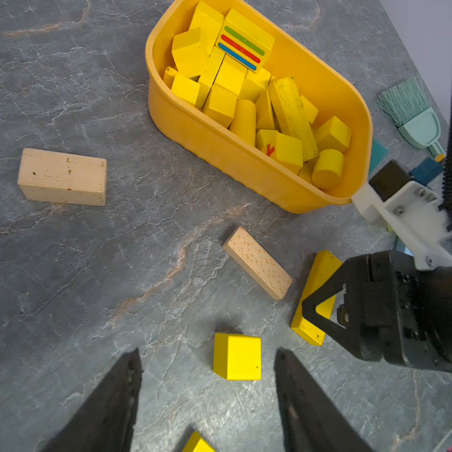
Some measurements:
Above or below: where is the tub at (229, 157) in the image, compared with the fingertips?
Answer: above
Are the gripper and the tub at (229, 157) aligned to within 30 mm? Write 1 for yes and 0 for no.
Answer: 0
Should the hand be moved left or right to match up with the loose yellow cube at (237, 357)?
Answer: right
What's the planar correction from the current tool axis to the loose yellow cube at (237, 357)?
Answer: 0.028 m to the right / 0.091 m down
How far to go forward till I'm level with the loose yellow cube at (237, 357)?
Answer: 0.072 m
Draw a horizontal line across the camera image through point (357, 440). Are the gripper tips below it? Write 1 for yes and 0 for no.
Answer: 0
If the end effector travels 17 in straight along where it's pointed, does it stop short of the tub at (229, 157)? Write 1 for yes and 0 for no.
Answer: 0
